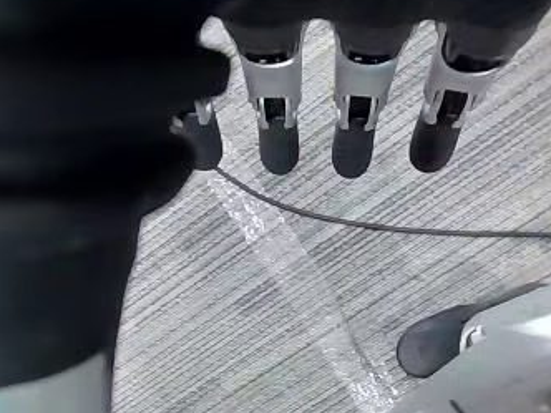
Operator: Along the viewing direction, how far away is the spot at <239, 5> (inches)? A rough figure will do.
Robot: The spot at <239, 5> appears at a camera distance of 3 in.
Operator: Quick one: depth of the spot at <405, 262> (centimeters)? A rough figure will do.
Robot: The z-distance from the camera to the spot at <405, 262> is 58 cm.
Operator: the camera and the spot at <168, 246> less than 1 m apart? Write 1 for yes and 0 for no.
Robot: 1
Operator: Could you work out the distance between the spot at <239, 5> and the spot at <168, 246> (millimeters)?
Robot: As the crow flies, the spot at <239, 5> to the spot at <168, 246> is 596 mm.
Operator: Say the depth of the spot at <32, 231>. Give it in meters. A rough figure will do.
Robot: From where the picture was taken, the spot at <32, 231> is about 0.05 m away.
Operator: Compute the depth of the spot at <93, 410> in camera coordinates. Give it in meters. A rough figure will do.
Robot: The spot at <93, 410> lies at roughly 0.07 m from the camera.
